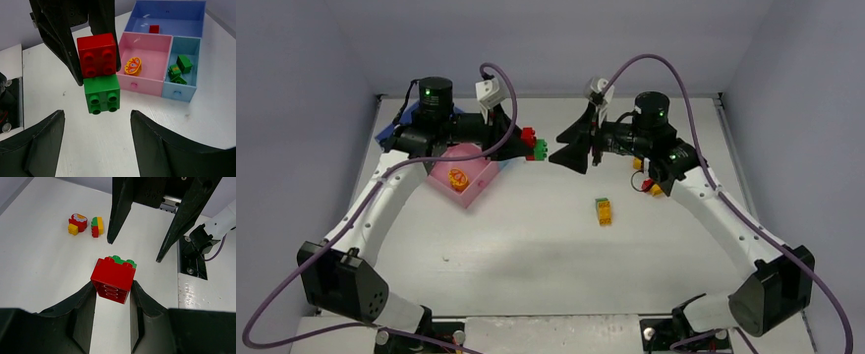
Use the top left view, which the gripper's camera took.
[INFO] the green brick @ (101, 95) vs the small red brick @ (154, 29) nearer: the green brick
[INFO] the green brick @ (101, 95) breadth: 3.0 centimeters
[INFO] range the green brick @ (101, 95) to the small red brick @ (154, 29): 52.6 centimeters
